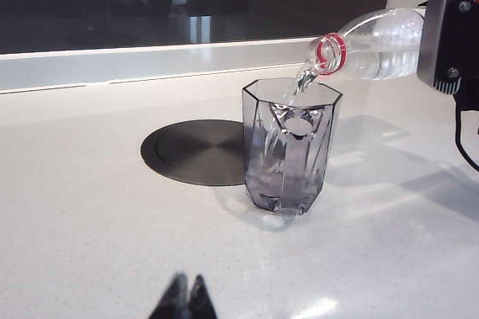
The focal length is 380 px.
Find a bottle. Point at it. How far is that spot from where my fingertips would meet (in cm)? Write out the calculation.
Where the fingertips would meet: at (189, 288), depth ~ 9.5 cm
Bottle: at (377, 46), depth ~ 31.0 cm
Forward = object depth - fingertip depth = 31.0 - 9.5 = 21.5 cm
Right of the fingertips ~ 13.1 cm
Down from the fingertips ~ -11.0 cm
Straight-line distance = sqrt(forward**2 + right**2 + down**2) = sqrt(21.5**2 + 13.1**2 + (-11.0)**2) = 27.5 cm
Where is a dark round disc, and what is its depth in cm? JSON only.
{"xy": [194, 151], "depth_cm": 43.5}
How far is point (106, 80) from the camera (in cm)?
65.6
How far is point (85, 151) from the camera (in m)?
0.43
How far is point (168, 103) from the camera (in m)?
0.58
